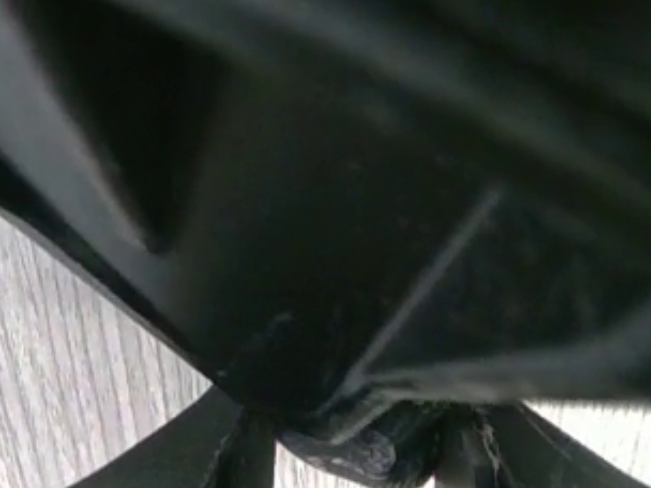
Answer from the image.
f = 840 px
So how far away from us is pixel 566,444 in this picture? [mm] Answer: Approx. 92 mm
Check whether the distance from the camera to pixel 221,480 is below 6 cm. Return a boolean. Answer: False
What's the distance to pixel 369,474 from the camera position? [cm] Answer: Approx. 11.8 cm
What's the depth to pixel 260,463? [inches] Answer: Approx. 3.9 in
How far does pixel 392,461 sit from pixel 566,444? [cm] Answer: Approx. 2.8 cm
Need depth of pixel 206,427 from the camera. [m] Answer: Approx. 0.100 m
